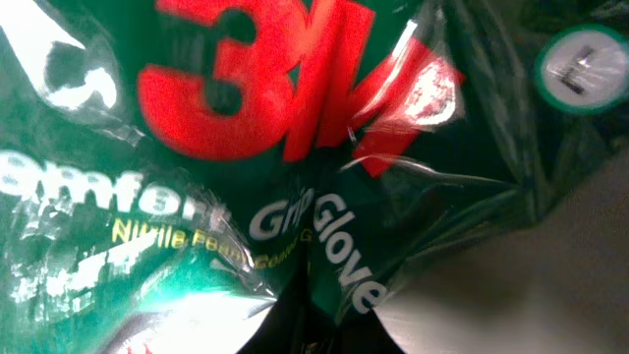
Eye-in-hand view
How far back from the lens is the point at <290, 304>?
Answer:
74 mm
How far back from the lens is the point at <272, 310>?
Answer:
71 mm
What's the length of the vector from the point at <272, 310> to the point at <290, 304>?
Answer:
5 mm
